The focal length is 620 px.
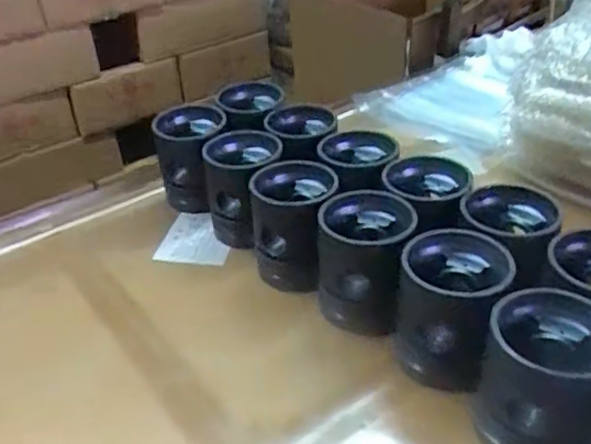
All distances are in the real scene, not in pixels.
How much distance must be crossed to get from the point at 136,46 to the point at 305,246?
1585 mm

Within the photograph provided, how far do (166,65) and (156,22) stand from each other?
14.4 centimetres

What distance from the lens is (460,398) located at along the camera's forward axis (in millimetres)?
537

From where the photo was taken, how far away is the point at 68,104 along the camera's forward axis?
1777mm

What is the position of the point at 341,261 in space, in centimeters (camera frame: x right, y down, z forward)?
(4.3, 3.7, 58.8)

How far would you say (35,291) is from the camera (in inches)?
27.45

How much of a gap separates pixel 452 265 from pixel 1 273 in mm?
502

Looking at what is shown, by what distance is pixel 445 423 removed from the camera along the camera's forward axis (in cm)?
52.1

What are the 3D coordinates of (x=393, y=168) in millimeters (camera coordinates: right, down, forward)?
(107, -58, 674)

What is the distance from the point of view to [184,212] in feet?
2.65

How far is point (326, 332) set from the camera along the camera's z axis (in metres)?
0.62

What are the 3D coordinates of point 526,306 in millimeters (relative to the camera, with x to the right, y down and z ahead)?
(182, 66, 488)

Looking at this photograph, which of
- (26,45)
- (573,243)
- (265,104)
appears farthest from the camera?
(26,45)

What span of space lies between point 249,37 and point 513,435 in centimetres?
188.1

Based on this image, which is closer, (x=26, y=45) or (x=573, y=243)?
(x=573, y=243)

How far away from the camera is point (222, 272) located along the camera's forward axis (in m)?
0.72

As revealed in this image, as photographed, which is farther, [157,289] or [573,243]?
[157,289]

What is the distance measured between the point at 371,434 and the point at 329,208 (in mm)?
221

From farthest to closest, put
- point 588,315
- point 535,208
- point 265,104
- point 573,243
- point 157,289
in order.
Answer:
point 265,104
point 157,289
point 535,208
point 573,243
point 588,315

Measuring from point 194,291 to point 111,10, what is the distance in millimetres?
1429

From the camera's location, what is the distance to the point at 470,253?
558mm

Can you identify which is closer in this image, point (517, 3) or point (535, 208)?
point (535, 208)

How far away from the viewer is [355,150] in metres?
0.74
